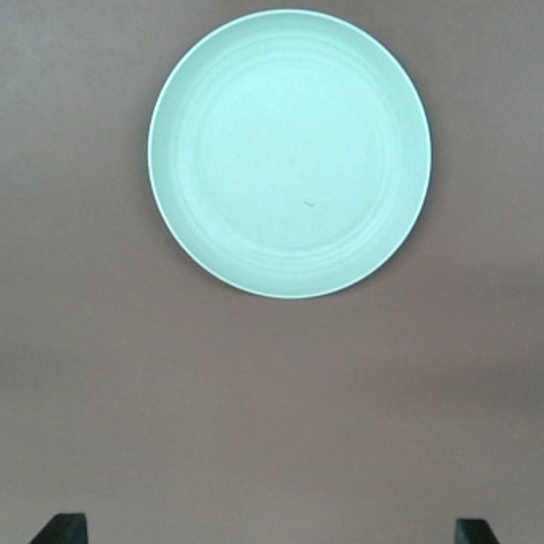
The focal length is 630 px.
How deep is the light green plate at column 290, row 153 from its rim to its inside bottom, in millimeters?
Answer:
16 mm.
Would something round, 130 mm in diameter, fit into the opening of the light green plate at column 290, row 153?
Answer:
Yes.
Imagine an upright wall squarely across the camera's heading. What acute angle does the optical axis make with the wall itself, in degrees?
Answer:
13 deg.
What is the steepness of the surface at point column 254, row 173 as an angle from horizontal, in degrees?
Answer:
1 deg.
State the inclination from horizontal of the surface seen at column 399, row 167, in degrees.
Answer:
19 deg.
